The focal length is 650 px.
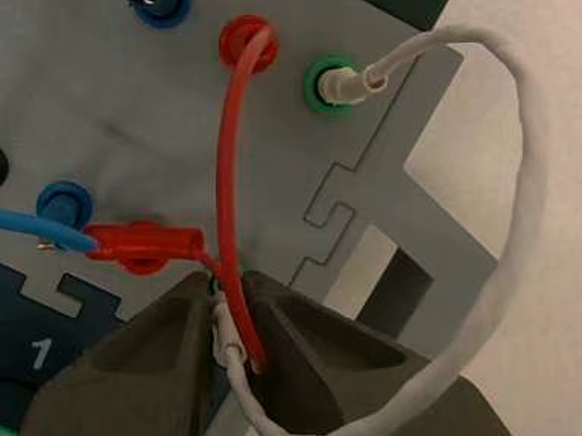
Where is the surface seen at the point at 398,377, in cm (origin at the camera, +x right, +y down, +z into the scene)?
(1.4, 2.1, 8.9)

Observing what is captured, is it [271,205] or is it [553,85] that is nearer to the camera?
[271,205]

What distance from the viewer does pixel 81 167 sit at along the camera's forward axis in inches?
6.08

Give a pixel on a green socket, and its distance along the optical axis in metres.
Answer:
(315, 102), 0.157 metres

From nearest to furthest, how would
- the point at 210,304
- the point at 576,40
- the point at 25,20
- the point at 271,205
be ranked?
1. the point at 210,304
2. the point at 25,20
3. the point at 271,205
4. the point at 576,40

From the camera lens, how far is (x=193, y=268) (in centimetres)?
16.6

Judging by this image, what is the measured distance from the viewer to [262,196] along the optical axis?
0.163 meters

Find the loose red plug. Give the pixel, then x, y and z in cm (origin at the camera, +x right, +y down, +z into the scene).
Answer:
(148,243), at (-3.4, 0.6, 15.0)

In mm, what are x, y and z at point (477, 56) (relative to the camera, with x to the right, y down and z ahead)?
(68, -60, 251)

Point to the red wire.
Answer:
[231,154]

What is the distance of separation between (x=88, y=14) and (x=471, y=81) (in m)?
0.156

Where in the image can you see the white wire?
[532, 169]

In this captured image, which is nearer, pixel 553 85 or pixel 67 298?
pixel 67 298

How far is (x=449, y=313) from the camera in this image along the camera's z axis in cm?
17.9

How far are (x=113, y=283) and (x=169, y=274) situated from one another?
0.015 m

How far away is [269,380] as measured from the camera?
11.3cm

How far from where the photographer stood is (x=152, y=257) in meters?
0.152

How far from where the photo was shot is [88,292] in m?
0.163

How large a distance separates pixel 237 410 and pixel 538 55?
6.75 inches

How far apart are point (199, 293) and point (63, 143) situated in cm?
5.9

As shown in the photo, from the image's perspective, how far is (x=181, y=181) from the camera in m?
0.159
